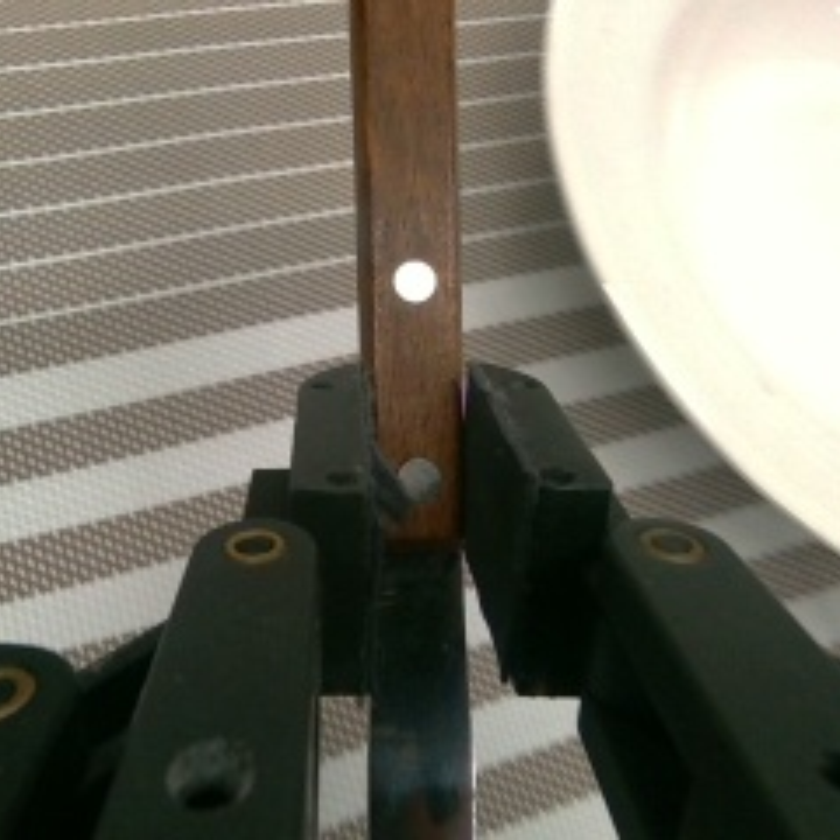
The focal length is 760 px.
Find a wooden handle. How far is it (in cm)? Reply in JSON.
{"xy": [404, 78], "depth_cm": 10.2}
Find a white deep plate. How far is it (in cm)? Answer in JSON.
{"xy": [820, 148], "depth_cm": 20.6}
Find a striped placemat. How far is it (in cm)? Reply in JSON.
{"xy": [99, 145], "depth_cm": 17.8}
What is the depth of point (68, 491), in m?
0.152
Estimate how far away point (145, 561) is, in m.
0.150
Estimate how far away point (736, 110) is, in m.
0.203
